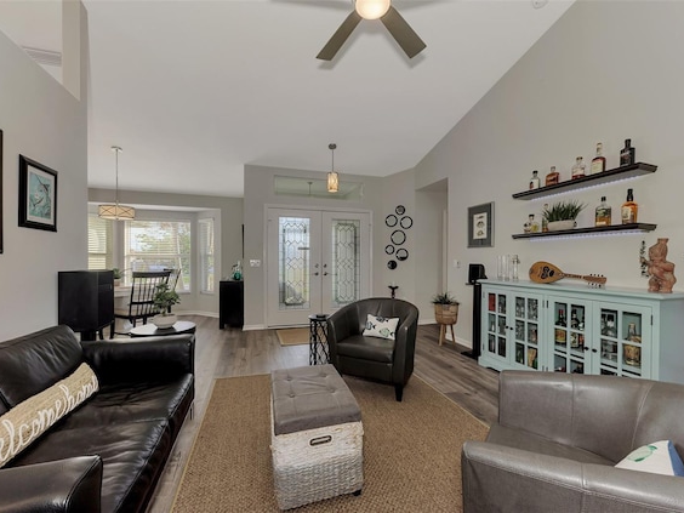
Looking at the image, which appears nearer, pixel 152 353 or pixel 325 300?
pixel 152 353

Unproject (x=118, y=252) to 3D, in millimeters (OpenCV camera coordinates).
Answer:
(-4401, -71, 6034)

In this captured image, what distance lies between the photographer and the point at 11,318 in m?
1.77

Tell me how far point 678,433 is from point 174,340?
254 centimetres

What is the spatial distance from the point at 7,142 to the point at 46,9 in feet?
5.61

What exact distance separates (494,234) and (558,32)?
2123 millimetres

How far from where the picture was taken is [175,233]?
6.53 metres

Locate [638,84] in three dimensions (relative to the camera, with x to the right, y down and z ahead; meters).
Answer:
(2.37, -1.38, 2.54)

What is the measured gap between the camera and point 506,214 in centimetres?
375

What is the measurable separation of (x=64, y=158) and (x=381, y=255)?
179 inches

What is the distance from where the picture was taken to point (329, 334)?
9.32ft

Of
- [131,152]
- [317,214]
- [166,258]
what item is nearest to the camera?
[131,152]

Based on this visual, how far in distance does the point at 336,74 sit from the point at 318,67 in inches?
9.1

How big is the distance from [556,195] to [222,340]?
4.51 m

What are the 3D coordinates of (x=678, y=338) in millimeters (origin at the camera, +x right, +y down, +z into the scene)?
(2320, 569, 2204)

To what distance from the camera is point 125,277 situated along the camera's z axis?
6.11 meters

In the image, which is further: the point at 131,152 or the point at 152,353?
the point at 131,152

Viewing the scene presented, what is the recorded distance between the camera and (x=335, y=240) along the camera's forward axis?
5.61 m

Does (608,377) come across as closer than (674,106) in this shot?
Yes

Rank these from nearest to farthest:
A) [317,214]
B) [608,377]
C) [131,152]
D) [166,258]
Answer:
[608,377] → [131,152] → [317,214] → [166,258]

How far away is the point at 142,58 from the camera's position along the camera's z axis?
292 cm

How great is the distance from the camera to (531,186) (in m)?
3.33

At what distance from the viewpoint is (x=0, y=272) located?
1679mm
